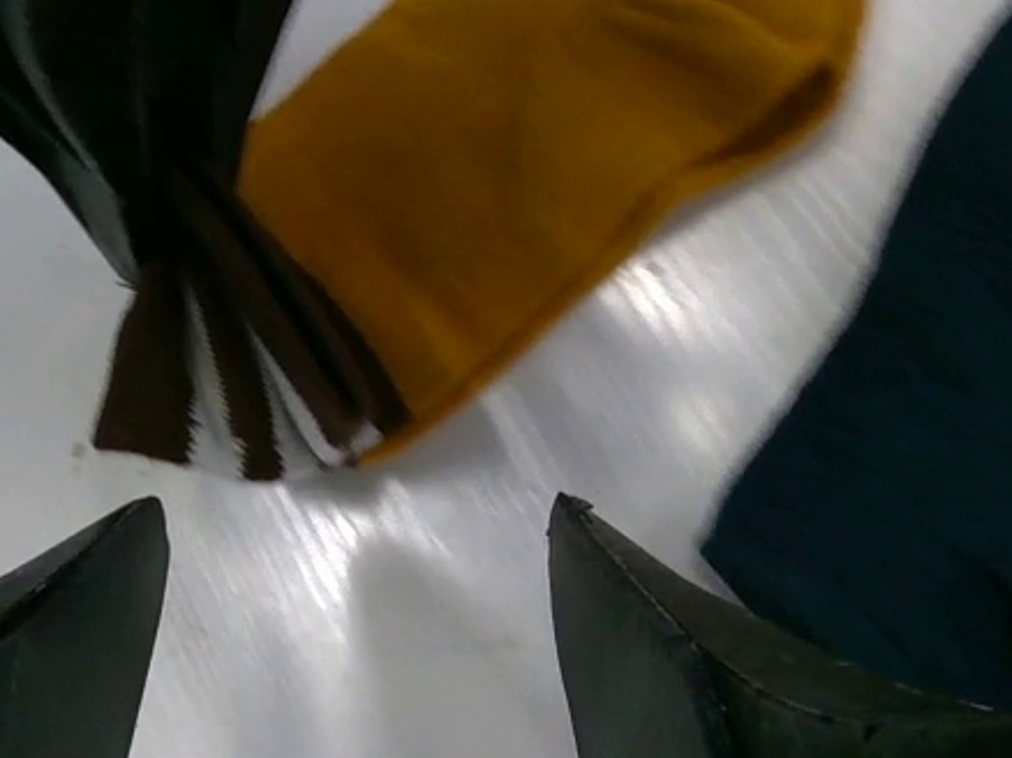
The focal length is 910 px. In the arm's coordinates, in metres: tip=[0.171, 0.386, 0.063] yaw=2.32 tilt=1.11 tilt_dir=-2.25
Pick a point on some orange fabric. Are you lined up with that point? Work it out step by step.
Orange fabric: pixel (624, 33)
Where the gripper would land if lowered straight down: (428, 543)
Offset right in the picture ≈ 0.048 m
Offset up in the picture ≈ 0.109 m
Picture right, in the arm's axes = (cos(yaw), sin(yaw)) = (cos(2.32), sin(2.32)) = (-0.681, 0.732)
Picture up, in the arm's axes = (-sin(yaw), cos(yaw)) = (-0.732, -0.681)
Move = offset right × picture right + offset up × picture up = 0.048 × (-0.681, 0.732) + 0.109 × (-0.732, -0.681) = (-0.112, -0.039) m
New position = tip + move = (0.171, 0.386) + (-0.112, -0.039) = (0.059, 0.347) m
Distance to move = √((-0.112)² + (-0.039)²) = 0.119 m
Lined up (within 0.02 m)? 0.119 ≥ 0.02, so no
